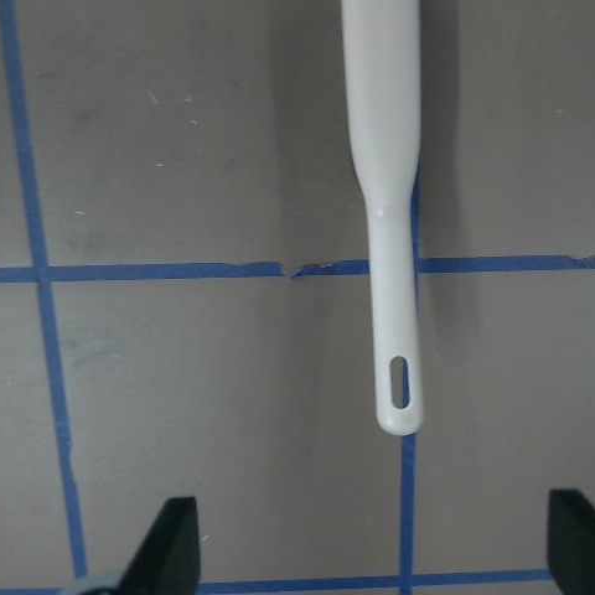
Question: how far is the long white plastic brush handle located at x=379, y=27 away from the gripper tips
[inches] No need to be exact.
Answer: ~9 in

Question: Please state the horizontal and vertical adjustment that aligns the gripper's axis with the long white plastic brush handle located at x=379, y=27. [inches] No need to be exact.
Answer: right by 1 in, then up by 7 in

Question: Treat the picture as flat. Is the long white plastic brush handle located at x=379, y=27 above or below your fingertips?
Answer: above

